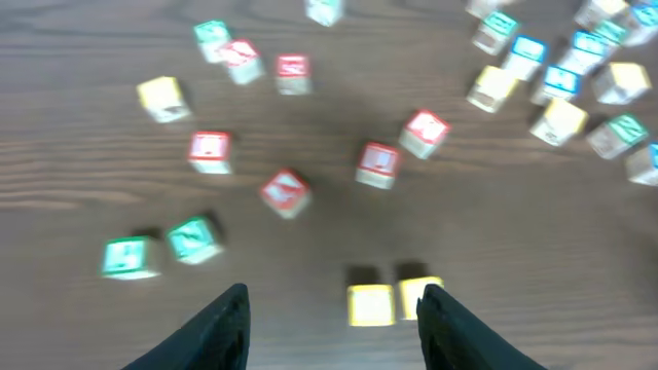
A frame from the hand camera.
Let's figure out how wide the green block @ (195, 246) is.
3.3 centimeters
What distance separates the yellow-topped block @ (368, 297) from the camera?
26.5 centimeters
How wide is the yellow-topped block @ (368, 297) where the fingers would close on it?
3.5 centimeters
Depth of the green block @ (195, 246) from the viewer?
27.7 centimeters
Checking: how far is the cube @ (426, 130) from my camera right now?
32.0 centimeters
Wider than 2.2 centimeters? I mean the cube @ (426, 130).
yes
